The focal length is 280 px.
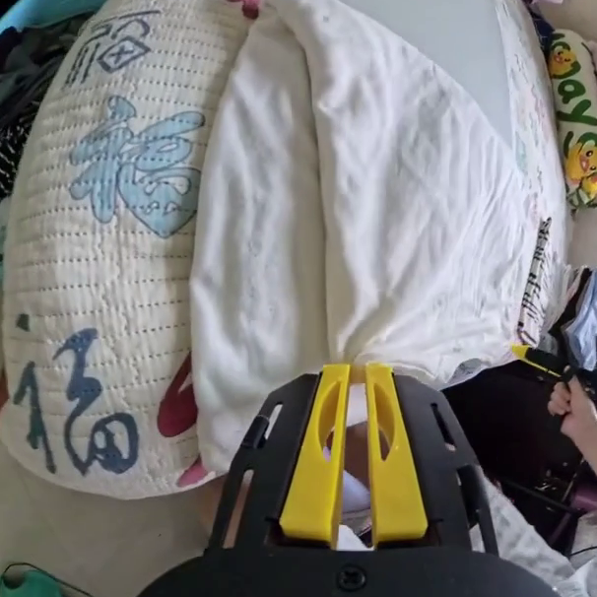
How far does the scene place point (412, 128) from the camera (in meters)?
0.202

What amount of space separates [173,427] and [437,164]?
27.6cm

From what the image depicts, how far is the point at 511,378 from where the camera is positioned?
891 millimetres

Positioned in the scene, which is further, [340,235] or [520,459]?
[520,459]

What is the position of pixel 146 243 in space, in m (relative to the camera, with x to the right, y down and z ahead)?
(-0.083, -0.032, 0.142)

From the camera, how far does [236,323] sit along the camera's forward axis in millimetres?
156

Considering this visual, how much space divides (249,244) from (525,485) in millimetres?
1381

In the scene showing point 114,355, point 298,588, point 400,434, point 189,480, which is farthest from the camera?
point 189,480

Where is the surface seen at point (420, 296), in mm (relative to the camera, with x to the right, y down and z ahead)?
(103, -5, 223)

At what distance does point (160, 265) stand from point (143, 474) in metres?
0.124

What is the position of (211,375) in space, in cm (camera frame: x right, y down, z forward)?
(-4.9, 4.0, 14.5)

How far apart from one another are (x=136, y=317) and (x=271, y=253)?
8.3 cm

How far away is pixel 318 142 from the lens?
0.168 meters

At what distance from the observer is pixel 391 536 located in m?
0.046

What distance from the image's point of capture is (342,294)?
18.5cm

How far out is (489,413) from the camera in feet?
3.090

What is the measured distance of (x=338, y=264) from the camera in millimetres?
182

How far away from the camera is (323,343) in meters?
0.188

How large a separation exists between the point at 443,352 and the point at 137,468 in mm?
306

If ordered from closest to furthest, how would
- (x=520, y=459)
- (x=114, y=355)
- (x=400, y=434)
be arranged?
(x=400, y=434) < (x=114, y=355) < (x=520, y=459)

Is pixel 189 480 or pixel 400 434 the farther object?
pixel 189 480

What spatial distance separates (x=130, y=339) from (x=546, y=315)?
3.647ft

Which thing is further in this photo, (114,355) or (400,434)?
(114,355)
